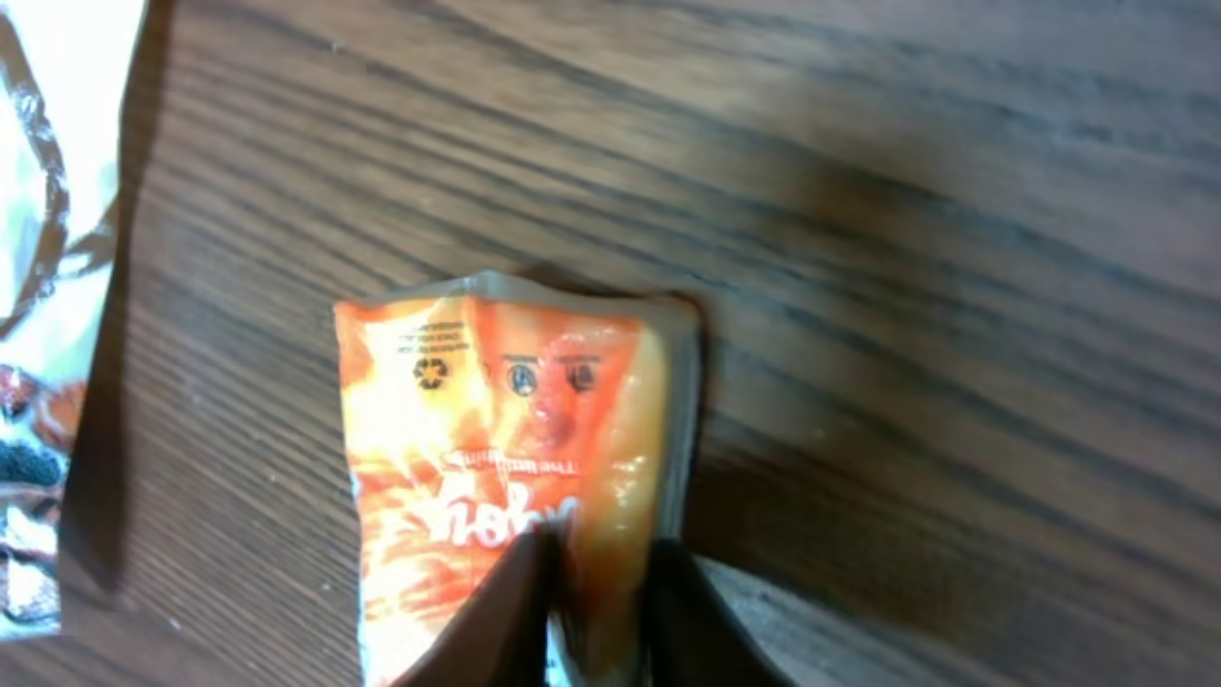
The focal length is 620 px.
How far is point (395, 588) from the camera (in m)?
0.100
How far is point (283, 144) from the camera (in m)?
0.120
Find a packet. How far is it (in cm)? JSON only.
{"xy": [519, 382], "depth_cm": 9.1}
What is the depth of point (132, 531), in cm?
15.7
